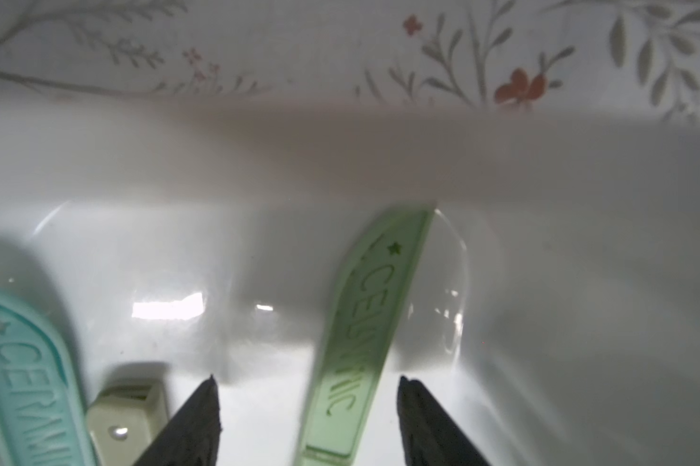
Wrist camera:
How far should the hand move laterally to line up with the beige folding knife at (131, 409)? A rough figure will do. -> 5 centimetres left to line up with the beige folding knife at (131, 409).
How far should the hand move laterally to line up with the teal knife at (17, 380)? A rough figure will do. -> 8 centimetres left to line up with the teal knife at (17, 380).
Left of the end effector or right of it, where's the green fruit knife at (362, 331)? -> For the green fruit knife at (362, 331), it's right.
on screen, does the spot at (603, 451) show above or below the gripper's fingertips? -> The spot at (603, 451) appears below the gripper's fingertips in the camera image.
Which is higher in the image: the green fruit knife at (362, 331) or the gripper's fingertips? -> The green fruit knife at (362, 331) is higher in the image.
